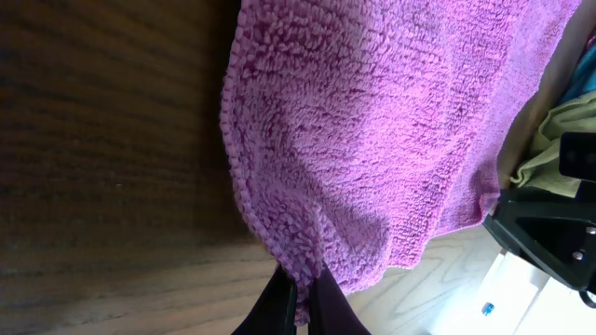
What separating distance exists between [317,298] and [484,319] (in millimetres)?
3330

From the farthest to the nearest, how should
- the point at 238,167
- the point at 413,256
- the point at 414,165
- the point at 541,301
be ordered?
1. the point at 541,301
2. the point at 413,256
3. the point at 414,165
4. the point at 238,167

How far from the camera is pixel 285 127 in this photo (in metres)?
0.085

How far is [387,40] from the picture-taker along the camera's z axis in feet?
0.302

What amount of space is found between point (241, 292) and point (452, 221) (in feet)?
0.649

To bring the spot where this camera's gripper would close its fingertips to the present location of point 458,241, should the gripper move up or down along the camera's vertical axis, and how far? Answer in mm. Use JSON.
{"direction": "down", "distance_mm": 54}

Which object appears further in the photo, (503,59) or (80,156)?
(503,59)

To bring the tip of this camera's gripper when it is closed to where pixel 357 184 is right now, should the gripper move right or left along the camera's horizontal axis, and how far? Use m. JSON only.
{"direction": "right", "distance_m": 0.024}

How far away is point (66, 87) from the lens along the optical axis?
0.052 meters

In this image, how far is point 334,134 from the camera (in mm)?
98

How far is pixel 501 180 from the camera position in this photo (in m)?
0.388

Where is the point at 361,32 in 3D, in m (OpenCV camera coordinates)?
(0.017, -0.038, 0.084)

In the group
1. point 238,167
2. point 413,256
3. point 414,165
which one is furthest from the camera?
point 413,256

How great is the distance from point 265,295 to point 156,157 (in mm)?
40

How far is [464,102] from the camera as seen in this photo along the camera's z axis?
146 mm

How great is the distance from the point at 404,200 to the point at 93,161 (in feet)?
0.446

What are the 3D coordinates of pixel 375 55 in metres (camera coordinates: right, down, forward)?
(0.023, -0.034, 0.091)

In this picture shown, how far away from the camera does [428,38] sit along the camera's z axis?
108 millimetres

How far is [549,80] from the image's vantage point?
0.350 meters

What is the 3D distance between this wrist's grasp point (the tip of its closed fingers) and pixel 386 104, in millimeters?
66

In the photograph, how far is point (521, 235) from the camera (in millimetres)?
235

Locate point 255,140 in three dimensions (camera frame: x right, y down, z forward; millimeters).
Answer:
(-12, -7, 79)

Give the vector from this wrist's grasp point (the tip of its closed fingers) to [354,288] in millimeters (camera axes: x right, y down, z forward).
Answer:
(23, 16, 29)

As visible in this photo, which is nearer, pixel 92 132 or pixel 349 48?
pixel 92 132

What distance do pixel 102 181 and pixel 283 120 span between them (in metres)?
0.045

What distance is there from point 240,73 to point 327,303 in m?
0.055

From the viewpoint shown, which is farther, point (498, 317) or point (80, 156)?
point (498, 317)
